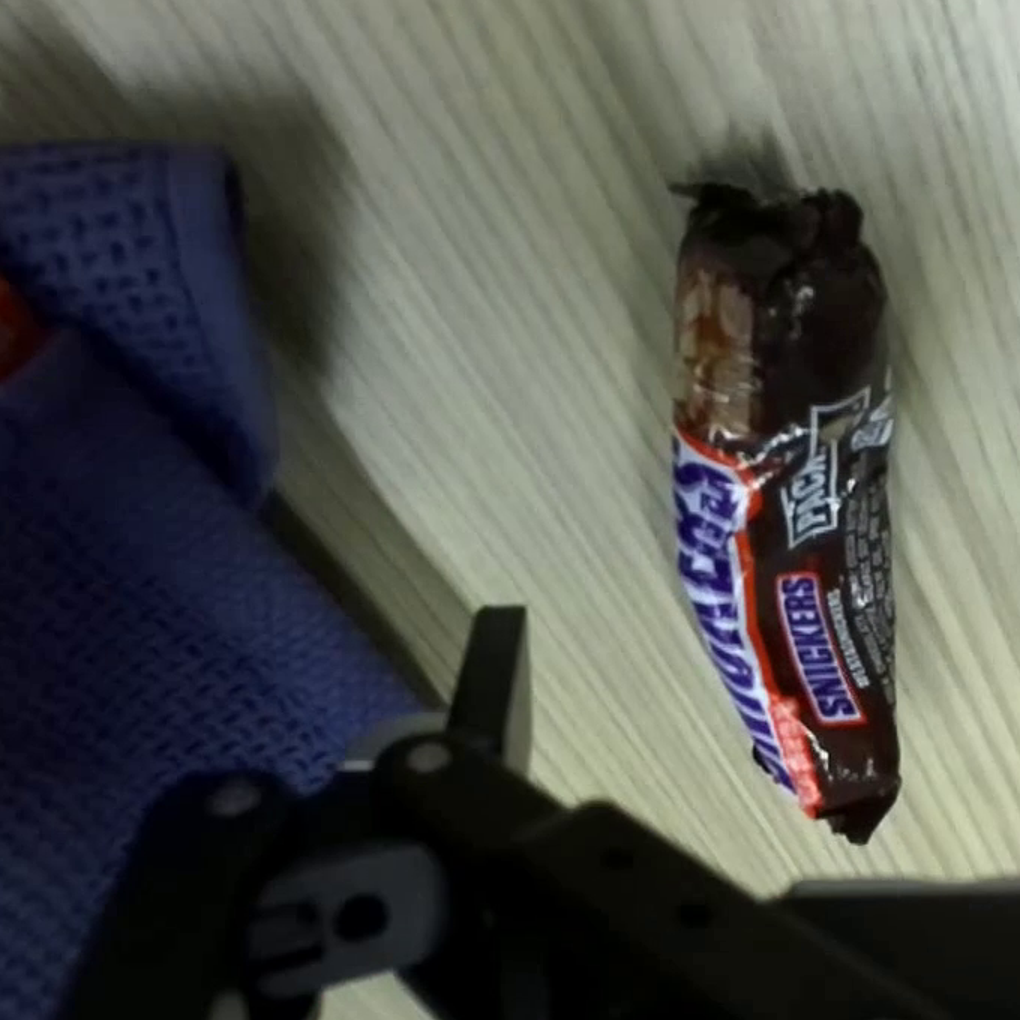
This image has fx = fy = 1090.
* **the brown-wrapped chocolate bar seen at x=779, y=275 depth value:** 16 cm.
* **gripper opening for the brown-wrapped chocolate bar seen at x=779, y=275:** 4 cm.
